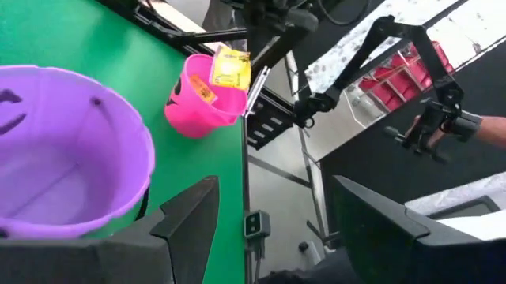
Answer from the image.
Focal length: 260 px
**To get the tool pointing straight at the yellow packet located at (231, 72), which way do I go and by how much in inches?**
left 2.1; up 0.8

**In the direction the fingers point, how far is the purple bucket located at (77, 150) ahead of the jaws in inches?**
9.1

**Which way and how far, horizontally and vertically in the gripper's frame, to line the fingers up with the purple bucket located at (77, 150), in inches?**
left 10.1; down 2.9

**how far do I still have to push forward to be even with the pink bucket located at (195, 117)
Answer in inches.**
14.4

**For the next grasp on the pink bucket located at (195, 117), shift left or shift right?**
left

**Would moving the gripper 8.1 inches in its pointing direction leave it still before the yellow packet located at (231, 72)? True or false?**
True.

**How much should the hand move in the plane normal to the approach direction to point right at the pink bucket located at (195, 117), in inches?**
left 4.8; down 2.3

